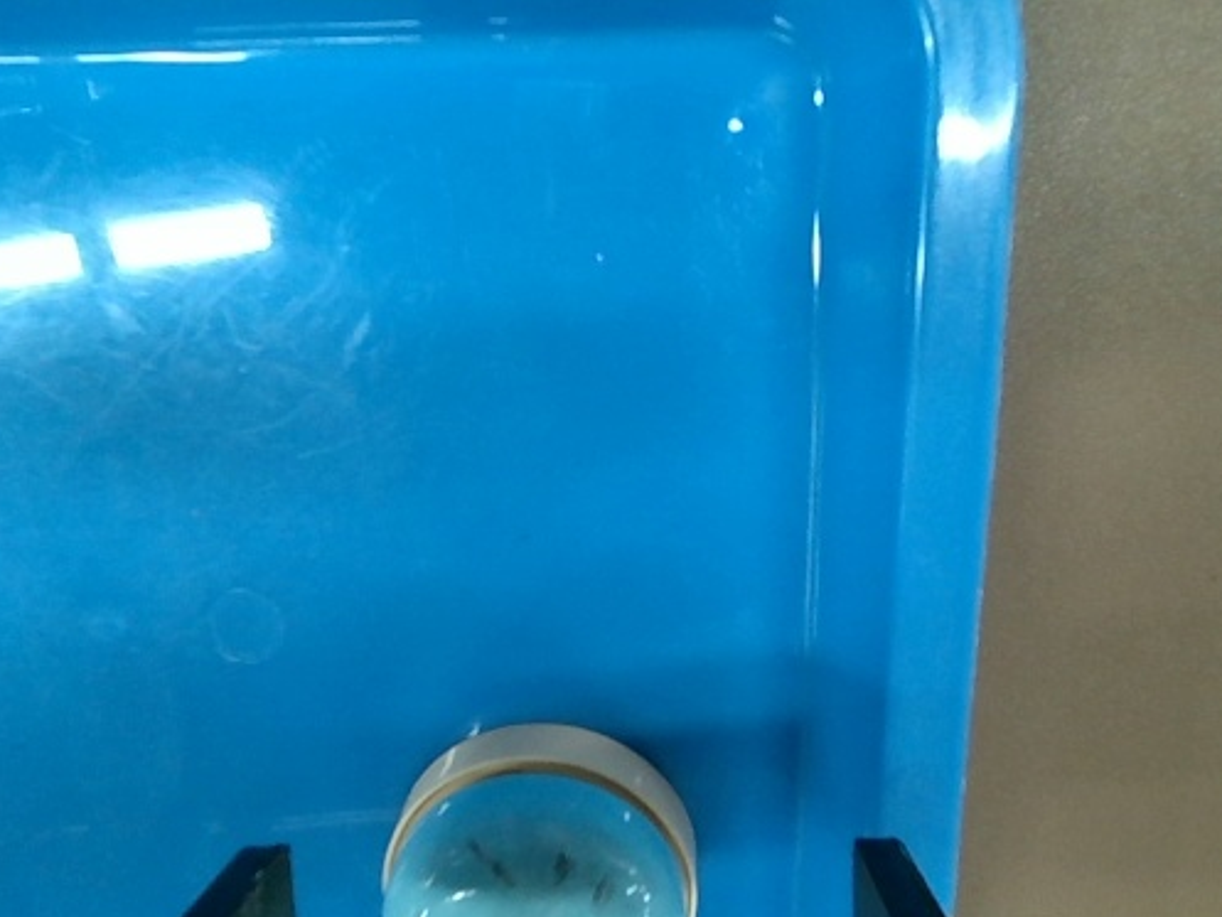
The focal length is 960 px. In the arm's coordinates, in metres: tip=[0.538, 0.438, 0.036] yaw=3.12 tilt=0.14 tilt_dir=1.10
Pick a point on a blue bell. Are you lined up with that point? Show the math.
Blue bell: pixel (537, 896)
Going straight down, the gripper lands at: (575, 844)
Gap right in the image ~ -0.006 m
Gap up in the image ~ -0.007 m
Image right, in the arm's axes = (cos(yaw), sin(yaw)) = (cos(3.12), sin(3.12)) = (-1.000, 0.022)
Image up, in the arm's axes = (-sin(yaw), cos(yaw)) = (-0.022, -1.000)
Move = gap right * image right + gap up * image up = -0.006 * (-1.000, 0.022) + (-0.007) * (-0.022, -1.000) = (0.006, 0.007) m
Target = tip + move = (0.538, 0.438) + (0.006, 0.007) = (0.544, 0.445) m
Length of the move = sqrt(0.006**2 + 0.007**2) = 0.009 m
Lined up (within 0.02 m)? 0.009 < 0.02, so yes
